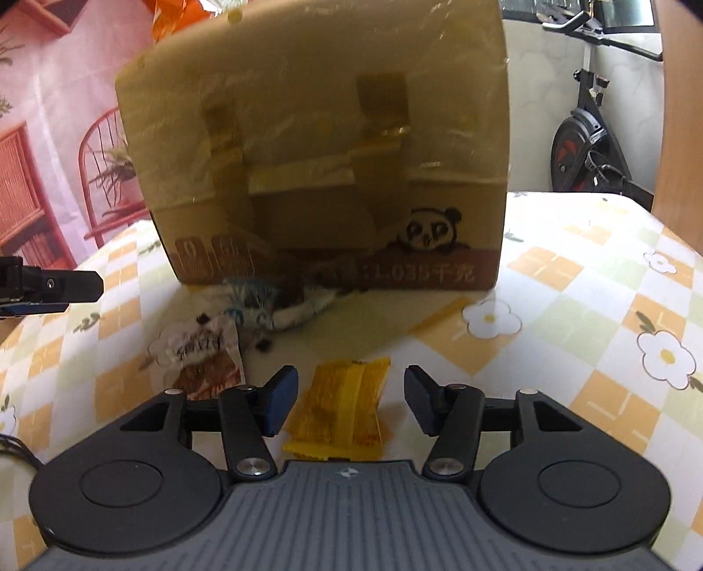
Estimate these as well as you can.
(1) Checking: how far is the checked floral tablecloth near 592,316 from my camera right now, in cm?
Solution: 18.1 centimetres
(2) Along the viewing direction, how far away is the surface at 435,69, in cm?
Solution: 14.4 centimetres
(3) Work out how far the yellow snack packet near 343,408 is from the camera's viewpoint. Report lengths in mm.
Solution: 123 millimetres
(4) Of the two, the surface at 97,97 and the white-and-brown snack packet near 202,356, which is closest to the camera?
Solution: the white-and-brown snack packet near 202,356
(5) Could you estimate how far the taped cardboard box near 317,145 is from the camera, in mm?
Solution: 183 millimetres
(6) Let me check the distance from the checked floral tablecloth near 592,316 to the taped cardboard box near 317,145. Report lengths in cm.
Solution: 21.5 centimetres
